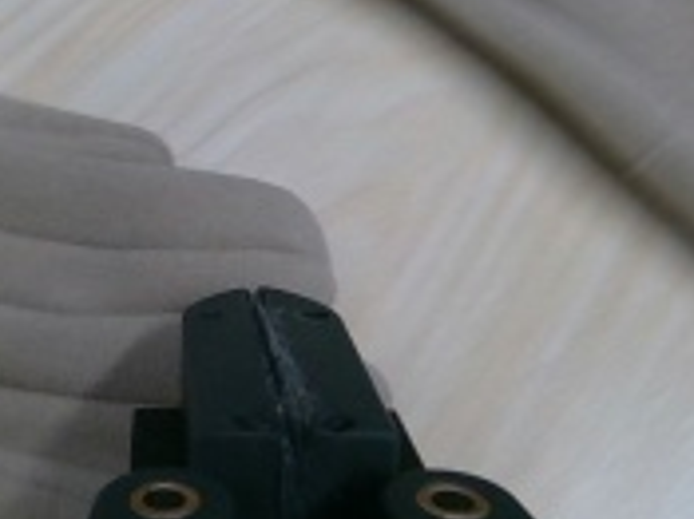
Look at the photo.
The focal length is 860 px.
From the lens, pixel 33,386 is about 101 mm away.
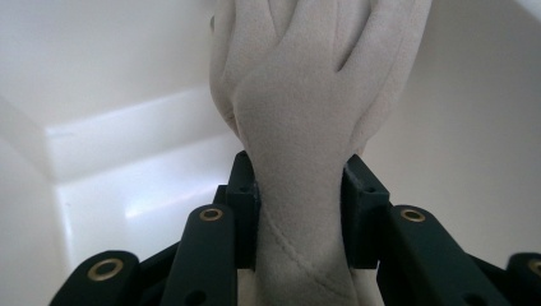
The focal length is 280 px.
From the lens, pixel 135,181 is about 222 mm away.
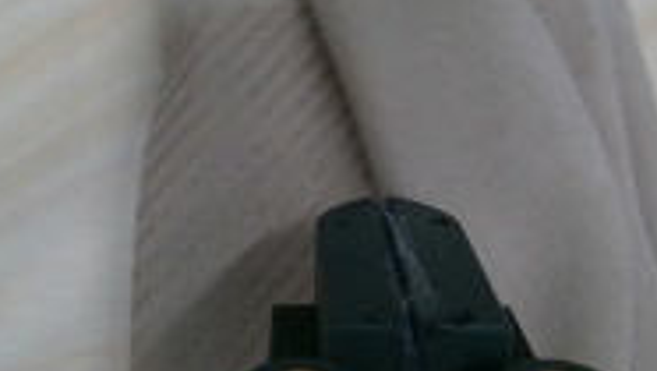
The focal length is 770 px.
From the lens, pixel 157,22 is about 140 mm away.
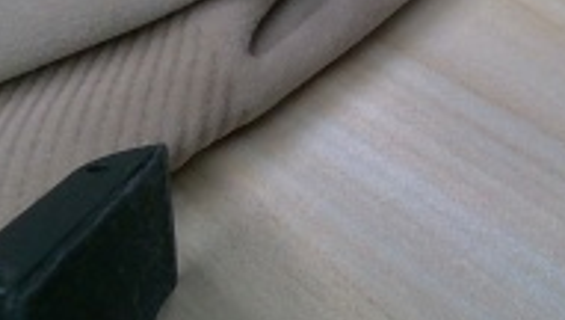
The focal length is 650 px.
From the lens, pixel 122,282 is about 79 mm away.
